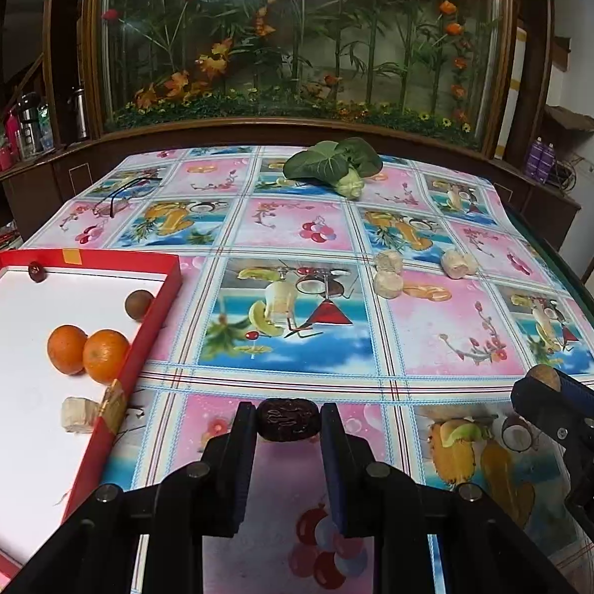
### From the camera's view, which of the two is not the leftmost: the pale chunk or the dark red wrinkled date?
(A) the pale chunk
(B) the dark red wrinkled date
(B)

### If a level laser beam moves downward across the image from its top, which of the brown longan or the dark red wrinkled date does it cross first?
(A) the brown longan
(B) the dark red wrinkled date
(A)

### After turning this image a quarter turn clockwise, is the pale chunk below or above the dark red wrinkled date?
(A) below
(B) above
(B)

### If a level laser beam moves upward across the image from its bottom, which of the dark red wrinkled date or the brown longan does it cross first?
(A) the brown longan
(B) the dark red wrinkled date
(B)

### To centre the brown longan in a zoomed-in view, which direction should the view window pan, left or right?
(A) right
(B) left
(B)

### Is the brown longan closer to the right or left edge of the photo?
(A) left
(B) right
(A)

